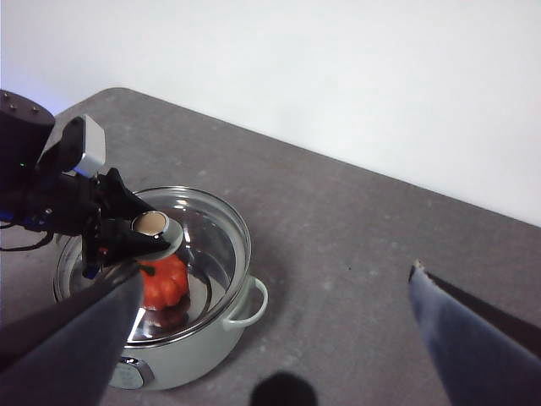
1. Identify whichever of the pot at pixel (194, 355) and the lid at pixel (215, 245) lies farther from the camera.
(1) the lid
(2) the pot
(1)
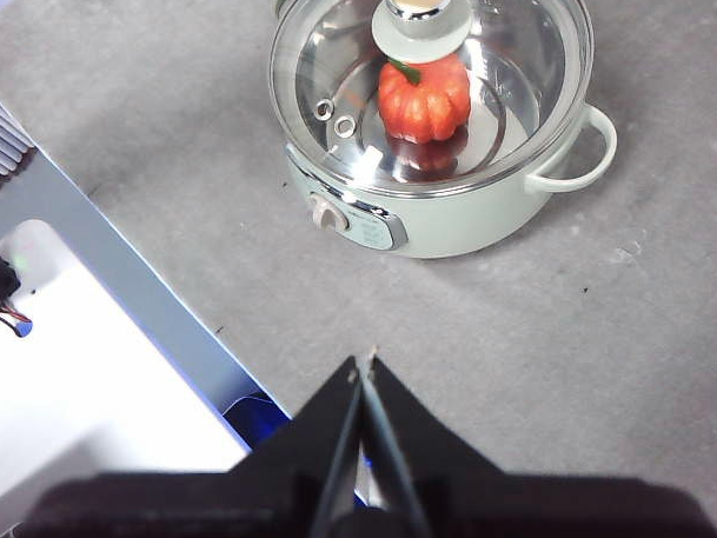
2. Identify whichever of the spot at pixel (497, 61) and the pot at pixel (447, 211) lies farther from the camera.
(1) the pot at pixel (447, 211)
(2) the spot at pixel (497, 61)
(2)
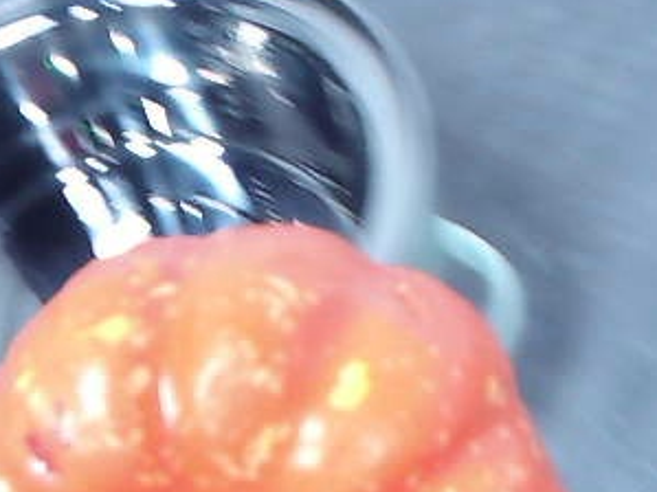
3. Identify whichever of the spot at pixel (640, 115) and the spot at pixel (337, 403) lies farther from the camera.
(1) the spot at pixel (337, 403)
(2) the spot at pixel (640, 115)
(2)
